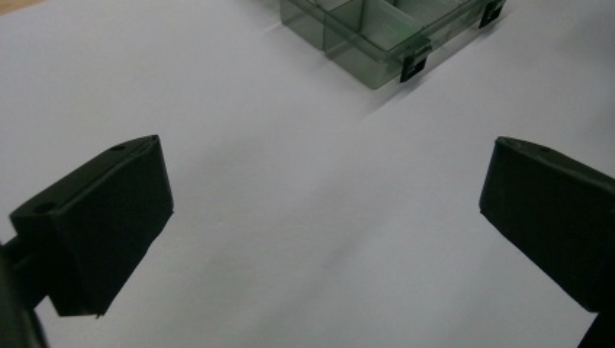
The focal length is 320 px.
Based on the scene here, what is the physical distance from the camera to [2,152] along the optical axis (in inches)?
8.78

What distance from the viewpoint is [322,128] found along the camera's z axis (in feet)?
0.799

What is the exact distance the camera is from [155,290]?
0.587ft

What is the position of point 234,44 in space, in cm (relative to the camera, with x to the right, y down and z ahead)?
(-6.8, -12.1, 29.2)

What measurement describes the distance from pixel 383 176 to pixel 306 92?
97 millimetres

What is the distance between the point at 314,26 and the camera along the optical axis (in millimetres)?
274

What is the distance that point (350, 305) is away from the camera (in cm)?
17.8

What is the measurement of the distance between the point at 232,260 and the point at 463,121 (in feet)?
0.668

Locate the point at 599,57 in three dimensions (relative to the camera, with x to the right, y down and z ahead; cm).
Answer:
(27.4, -11.0, 29.4)

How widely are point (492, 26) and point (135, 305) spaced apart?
38.5 centimetres

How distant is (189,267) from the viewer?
187 millimetres

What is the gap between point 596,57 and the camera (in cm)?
29.4

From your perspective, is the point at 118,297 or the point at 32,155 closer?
the point at 118,297

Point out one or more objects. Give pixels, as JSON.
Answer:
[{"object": "box", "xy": [370, 36]}]

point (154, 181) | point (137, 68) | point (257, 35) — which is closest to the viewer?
point (154, 181)

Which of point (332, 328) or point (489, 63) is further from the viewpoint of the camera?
point (489, 63)

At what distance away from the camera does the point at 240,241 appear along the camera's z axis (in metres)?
0.196

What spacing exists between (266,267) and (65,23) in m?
0.309
